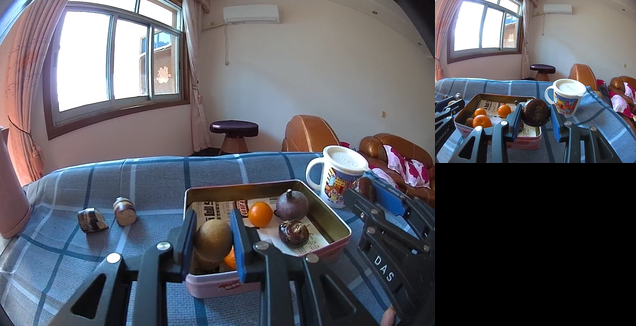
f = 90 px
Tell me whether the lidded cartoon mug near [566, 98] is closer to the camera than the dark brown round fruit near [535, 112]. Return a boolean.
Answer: False
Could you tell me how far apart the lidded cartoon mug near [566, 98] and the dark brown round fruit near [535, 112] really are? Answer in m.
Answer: 0.13m
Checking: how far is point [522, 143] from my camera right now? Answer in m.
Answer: 0.13m
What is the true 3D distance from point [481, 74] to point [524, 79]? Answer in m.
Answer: 1.35m
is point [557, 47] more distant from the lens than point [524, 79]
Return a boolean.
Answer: False
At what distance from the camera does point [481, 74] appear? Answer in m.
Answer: 1.29m
